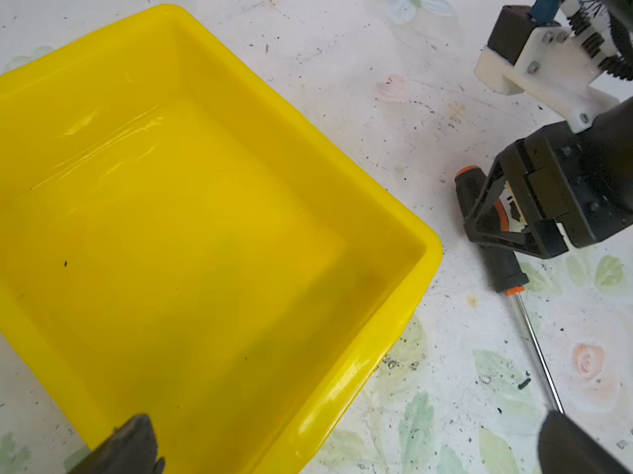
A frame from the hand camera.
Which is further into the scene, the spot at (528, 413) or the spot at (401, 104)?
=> the spot at (401, 104)
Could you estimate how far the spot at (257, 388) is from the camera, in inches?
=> roughly 9.8 inches
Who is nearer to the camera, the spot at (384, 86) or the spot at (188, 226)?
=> the spot at (188, 226)
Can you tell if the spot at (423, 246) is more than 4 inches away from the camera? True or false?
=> true
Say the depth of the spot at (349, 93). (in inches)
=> roughly 14.0 inches
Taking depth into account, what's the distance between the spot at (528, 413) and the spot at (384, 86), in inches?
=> roughly 11.1 inches
